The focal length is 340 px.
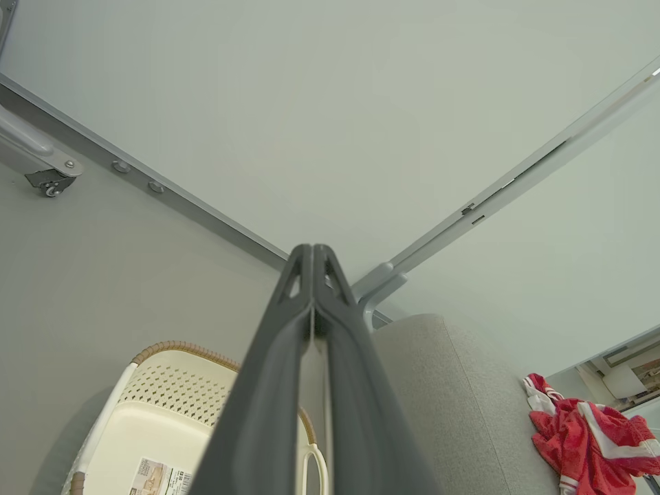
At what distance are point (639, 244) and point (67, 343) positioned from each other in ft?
4.44

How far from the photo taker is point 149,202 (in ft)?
2.43

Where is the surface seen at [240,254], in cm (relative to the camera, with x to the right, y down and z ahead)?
(-23.4, 1.7, 86.8)

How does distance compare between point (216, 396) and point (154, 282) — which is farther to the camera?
point (154, 282)

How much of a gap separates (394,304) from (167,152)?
0.75 meters

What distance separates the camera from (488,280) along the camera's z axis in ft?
3.30

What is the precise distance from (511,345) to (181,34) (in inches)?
52.41

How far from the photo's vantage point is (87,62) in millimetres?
547

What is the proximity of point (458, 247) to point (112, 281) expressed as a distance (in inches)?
31.82

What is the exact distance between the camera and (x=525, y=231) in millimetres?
902

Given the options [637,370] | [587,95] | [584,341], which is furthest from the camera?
[637,370]

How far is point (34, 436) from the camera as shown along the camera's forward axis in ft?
1.23

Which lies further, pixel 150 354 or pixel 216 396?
pixel 216 396

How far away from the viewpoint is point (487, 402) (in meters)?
0.56

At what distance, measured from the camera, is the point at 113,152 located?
65.9 cm

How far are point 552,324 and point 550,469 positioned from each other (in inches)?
30.52

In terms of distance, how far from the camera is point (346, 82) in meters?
0.62

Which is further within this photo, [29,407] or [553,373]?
[553,373]

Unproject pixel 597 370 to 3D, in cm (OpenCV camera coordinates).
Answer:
(333.3, 153.9, 438.2)

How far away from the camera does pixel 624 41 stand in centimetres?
62.4

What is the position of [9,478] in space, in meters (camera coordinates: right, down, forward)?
(-0.360, 0.263, 0.336)

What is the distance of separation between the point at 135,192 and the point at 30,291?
33.0 centimetres

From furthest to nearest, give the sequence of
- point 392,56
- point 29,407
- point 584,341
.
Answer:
1. point 584,341
2. point 392,56
3. point 29,407
